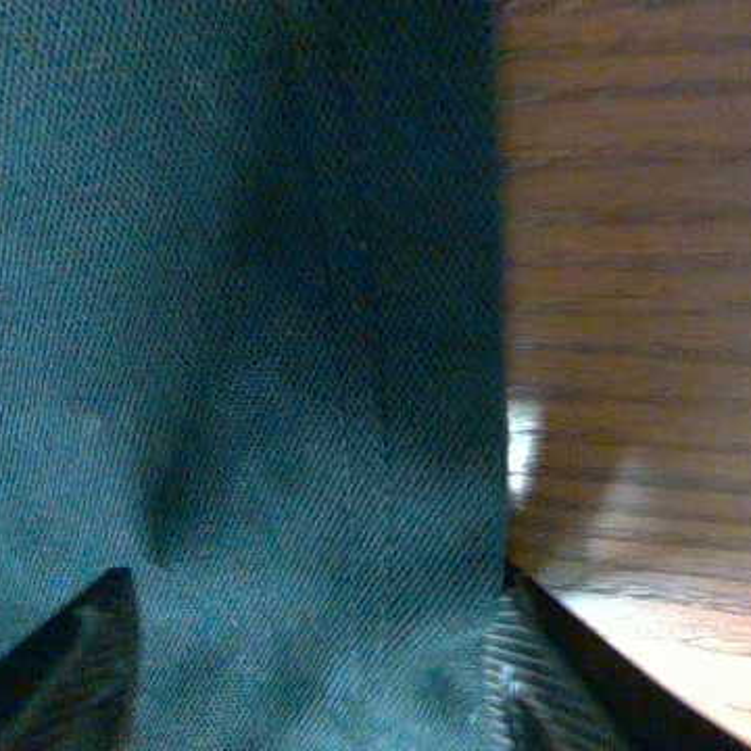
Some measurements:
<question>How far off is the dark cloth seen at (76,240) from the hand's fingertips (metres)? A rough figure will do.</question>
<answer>The Euclidean distance from the gripper fingertips to the dark cloth seen at (76,240) is 0.06 m.</answer>
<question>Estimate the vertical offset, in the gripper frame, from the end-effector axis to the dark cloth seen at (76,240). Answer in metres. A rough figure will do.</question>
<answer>In gripper coordinates, the vertical correction needed to align with the dark cloth seen at (76,240) is 0.05 m up.</answer>
